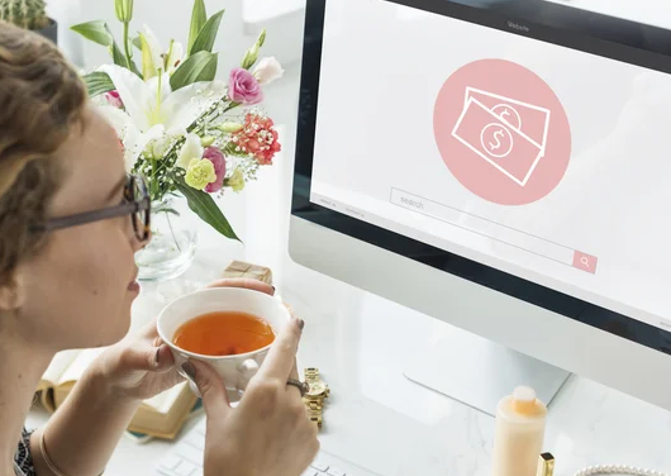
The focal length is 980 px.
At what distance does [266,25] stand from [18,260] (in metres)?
1.81

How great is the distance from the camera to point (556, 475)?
1111mm

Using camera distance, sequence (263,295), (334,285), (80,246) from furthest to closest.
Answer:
(334,285) → (263,295) → (80,246)

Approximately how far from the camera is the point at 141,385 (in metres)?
1.03

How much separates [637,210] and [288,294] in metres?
0.58

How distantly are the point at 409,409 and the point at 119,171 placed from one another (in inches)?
21.8

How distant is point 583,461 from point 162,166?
0.63 meters

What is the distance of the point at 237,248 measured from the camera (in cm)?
150

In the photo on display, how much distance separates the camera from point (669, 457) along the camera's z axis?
1.15 metres

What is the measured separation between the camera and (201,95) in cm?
126

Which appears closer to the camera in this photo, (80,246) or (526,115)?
(80,246)

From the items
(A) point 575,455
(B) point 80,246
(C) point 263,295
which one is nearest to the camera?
(B) point 80,246

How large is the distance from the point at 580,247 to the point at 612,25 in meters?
0.23

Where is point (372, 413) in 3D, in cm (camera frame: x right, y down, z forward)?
(5, 21, 120)

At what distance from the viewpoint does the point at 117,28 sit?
216 centimetres

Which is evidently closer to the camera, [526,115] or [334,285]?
[526,115]

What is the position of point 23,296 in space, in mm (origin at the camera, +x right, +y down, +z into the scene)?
(-240, 45, 752)

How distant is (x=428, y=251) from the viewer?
1154mm

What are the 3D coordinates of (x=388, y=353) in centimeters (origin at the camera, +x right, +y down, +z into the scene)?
(7, 15, 130)

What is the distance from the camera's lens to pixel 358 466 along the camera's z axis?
1.10 meters

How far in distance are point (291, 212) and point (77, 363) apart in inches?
12.8

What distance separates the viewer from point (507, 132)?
103 cm
